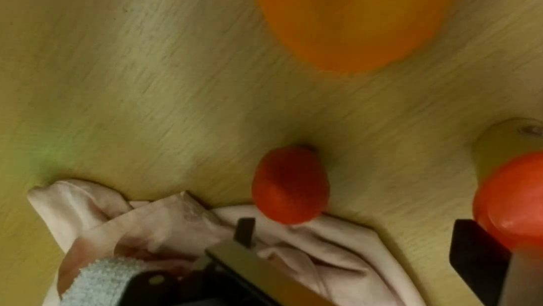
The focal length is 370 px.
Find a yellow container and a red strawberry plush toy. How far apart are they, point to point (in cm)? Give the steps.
Yellow container: at (538, 202), depth ≈ 14.6 cm
Red strawberry plush toy: at (290, 185), depth ≈ 18.6 cm
Gap across the image ≈ 9.9 cm
Depth gap = 18.6 - 14.6 = 4.0 cm
Distance = sqrt(gap across the image^2 + depth gap^2) = sqrt(9.9^2 + 4.0^2) = 10.7 cm
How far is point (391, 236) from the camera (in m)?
0.24
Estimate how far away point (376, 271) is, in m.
0.24
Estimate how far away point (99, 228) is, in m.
0.27
